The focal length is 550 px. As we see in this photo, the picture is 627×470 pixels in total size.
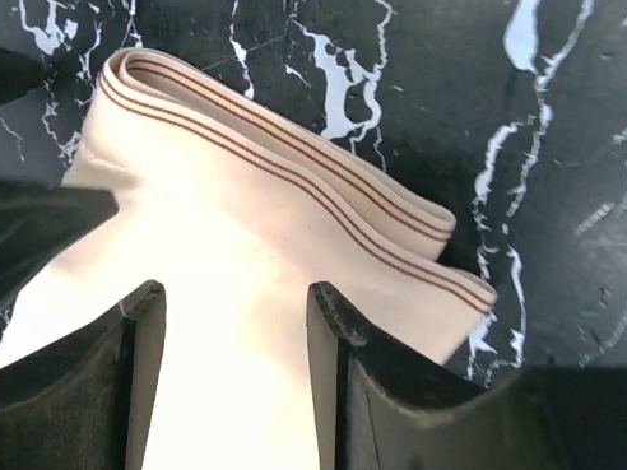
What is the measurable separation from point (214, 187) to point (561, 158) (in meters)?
0.11

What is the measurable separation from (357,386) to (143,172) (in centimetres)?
14.8

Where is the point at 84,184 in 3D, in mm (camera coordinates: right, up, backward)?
(-91, 20, -212)

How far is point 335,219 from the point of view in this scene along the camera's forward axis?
19.1 cm

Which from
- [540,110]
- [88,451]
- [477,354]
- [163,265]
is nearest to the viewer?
[88,451]

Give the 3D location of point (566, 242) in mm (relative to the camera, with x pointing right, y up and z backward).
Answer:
(79, -2, -181)

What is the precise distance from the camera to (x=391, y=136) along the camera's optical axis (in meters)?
0.19

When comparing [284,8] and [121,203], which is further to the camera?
[121,203]

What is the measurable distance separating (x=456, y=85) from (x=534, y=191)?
0.134 feet

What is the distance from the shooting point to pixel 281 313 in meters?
0.22

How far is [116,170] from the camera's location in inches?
8.09

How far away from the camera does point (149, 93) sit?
7.27 inches

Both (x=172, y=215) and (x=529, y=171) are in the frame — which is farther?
(x=172, y=215)

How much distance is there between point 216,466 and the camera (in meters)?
0.26

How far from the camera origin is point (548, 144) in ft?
0.57

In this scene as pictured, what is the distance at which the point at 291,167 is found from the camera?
0.19 meters

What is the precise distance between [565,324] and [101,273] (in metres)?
0.18

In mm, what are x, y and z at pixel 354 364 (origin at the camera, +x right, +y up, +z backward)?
(6, -20, -87)

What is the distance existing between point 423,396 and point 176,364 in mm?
190

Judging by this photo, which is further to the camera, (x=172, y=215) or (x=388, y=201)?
(x=172, y=215)

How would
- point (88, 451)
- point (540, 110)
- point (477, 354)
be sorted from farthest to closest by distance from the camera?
point (477, 354)
point (540, 110)
point (88, 451)

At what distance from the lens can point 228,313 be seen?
0.23m

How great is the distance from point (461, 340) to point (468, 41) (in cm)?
9.8
